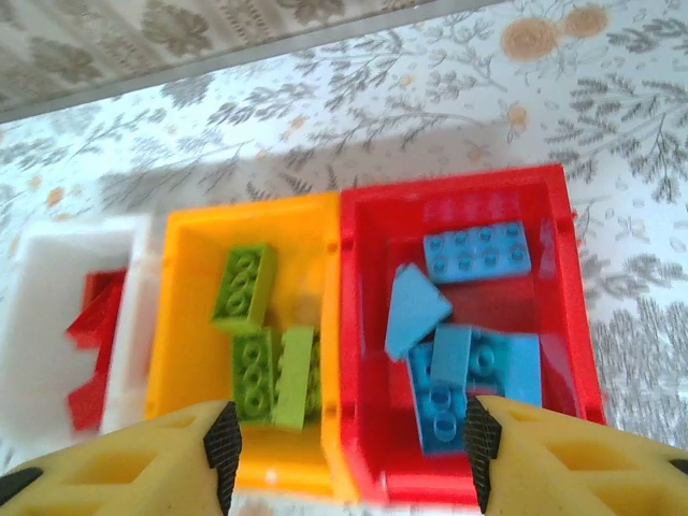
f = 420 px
If you cropped inward from the left edge of this photo, which would be cut off first, the blue lego at <486, 252> or the lime green brick at <242, 298>? Format: JSON
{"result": "the lime green brick"}

From the viewpoint of someone looking out from the camera, is the blue lego at <486, 252> on their left or right? Format: JSON
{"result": "right"}

